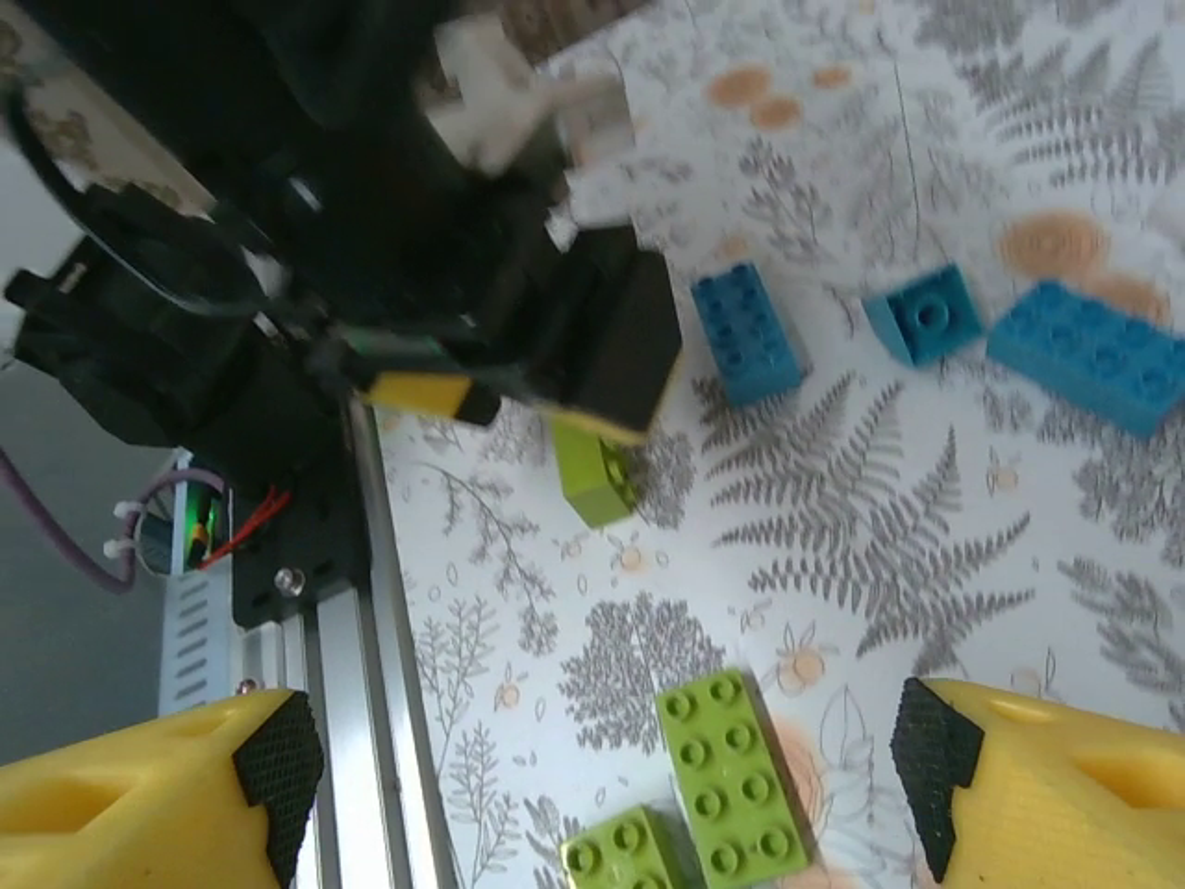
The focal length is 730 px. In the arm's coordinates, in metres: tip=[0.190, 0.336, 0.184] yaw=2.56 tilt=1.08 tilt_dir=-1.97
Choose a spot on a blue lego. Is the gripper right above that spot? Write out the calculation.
Blue lego: pixel (928, 319)
Where the gripper would land: (773, 845)
Gap right in the picture ≈ 0.090 m
Gap up in the picture ≈ 0.181 m
Picture right, in the arm's axes = (cos(yaw), sin(yaw)) = (cos(2.56), sin(2.56)) = (-0.836, 0.549)
Picture up, in the arm's axes = (-sin(yaw), cos(yaw)) = (-0.549, -0.836)
Move = gap right · picture right + gap up · picture up = 0.090 · (-0.836, 0.549) + 0.181 · (-0.549, -0.836) = (-0.175, -0.102) m
Target = tip + move = (0.190, 0.336) + (-0.175, -0.102) = (0.015, 0.234) m
Length of the move = √((-0.175)² + (-0.102)²) = 0.203 m
Lined up (within 0.02 m)? 0.203 ≥ 0.02, so no
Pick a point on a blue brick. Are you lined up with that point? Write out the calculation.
Blue brick: pixel (1097, 356)
Where the gripper would land: (773, 845)
Gap right in the picture ≈ 0.137 m
Gap up in the picture ≈ 0.144 m
Picture right, in the arm's axes = (cos(yaw), sin(yaw)) = (cos(2.56), sin(2.56)) = (-0.836, 0.549)
Picture up, in the arm's axes = (-sin(yaw), cos(yaw)) = (-0.549, -0.836)
Move = gap right · picture right + gap up · picture up = 0.137 · (-0.836, 0.549) + 0.144 · (-0.549, -0.836) = (-0.194, -0.045) m
Target = tip + move = (0.190, 0.336) + (-0.194, -0.045) = (-0.004, 0.291) m
Length of the move = √((-0.194)² + (-0.045)²) = 0.199 m
Lined up (within 0.02 m)? 0.199 ≥ 0.02, so no
